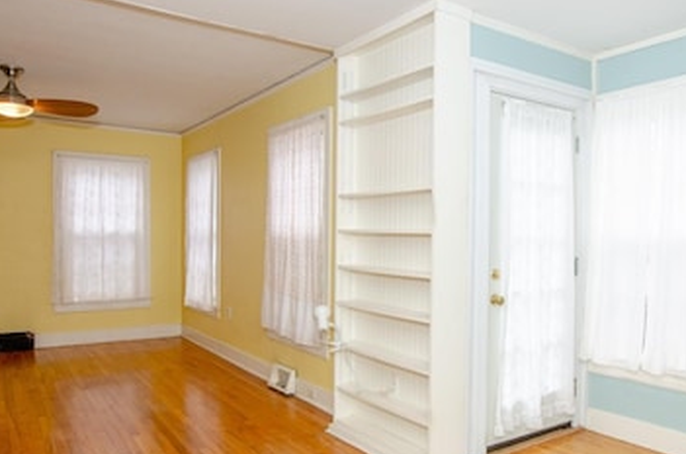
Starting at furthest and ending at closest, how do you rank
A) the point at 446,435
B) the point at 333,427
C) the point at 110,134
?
1. the point at 110,134
2. the point at 333,427
3. the point at 446,435

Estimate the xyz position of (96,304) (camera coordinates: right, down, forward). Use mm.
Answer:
(-3036, 977, 7037)

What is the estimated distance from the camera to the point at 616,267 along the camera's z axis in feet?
11.7

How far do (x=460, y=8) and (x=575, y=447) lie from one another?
2.84 meters

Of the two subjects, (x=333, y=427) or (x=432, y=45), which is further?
(x=333, y=427)

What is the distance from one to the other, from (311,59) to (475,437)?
119 inches

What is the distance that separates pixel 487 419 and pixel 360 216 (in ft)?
5.42

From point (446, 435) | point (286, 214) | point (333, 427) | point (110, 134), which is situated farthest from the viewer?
point (110, 134)

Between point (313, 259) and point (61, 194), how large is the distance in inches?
156

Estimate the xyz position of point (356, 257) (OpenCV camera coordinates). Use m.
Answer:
(0.11, 0.23, 4.01)

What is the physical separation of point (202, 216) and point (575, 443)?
4834mm

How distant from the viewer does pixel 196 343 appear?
691 centimetres

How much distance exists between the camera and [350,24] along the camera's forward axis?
3548 millimetres

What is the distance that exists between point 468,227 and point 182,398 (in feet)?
9.58

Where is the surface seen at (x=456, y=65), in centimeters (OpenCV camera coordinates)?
(67, -93, 315)

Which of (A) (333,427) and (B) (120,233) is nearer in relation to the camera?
(A) (333,427)

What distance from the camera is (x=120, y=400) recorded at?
4621 mm

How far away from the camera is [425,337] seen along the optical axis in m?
3.35

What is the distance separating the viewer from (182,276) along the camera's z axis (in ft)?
24.7

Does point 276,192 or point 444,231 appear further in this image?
point 276,192

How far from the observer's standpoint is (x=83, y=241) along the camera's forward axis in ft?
22.9

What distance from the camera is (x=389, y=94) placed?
3.71 meters

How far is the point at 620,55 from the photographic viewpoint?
3.68 m
